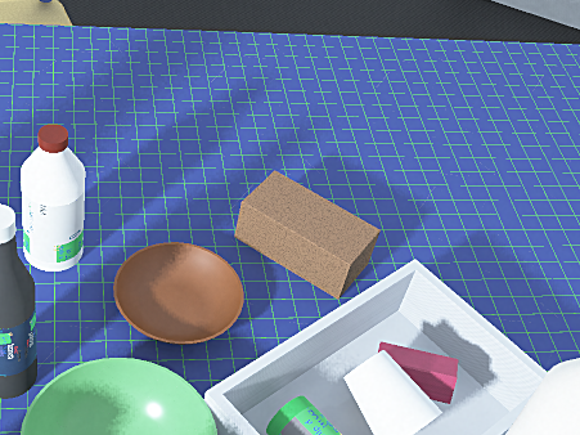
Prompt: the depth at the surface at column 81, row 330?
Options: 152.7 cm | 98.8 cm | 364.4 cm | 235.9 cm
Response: 98.8 cm

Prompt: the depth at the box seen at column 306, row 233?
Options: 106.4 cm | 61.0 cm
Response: 106.4 cm

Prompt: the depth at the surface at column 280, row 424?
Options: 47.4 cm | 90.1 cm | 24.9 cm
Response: 90.1 cm

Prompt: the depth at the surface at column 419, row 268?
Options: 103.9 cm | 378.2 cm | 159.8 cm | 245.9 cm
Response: 103.9 cm

